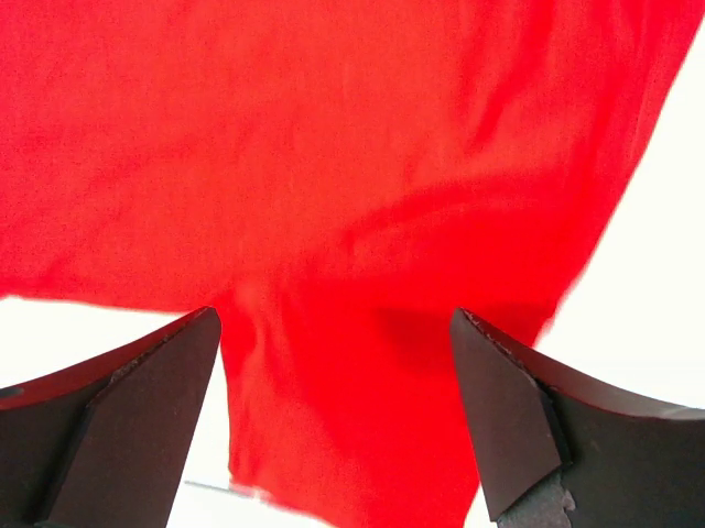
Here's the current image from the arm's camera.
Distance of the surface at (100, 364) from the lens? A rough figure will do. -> Along the camera's viewing axis, the surface at (100, 364) is 9 cm out.
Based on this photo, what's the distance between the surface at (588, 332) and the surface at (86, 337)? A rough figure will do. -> From the surface at (588, 332) to the surface at (86, 337) it is 33 cm.
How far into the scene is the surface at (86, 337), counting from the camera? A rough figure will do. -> From where the picture was taken, the surface at (86, 337) is about 31 cm away.
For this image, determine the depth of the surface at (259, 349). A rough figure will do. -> Looking through the camera, the surface at (259, 349) is about 27 cm away.
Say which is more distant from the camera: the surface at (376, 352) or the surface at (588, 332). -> Comparing the surface at (588, 332) and the surface at (376, 352), the more distant object is the surface at (376, 352).
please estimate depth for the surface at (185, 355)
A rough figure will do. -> The estimated depth of the surface at (185, 355) from the camera is 12 cm.
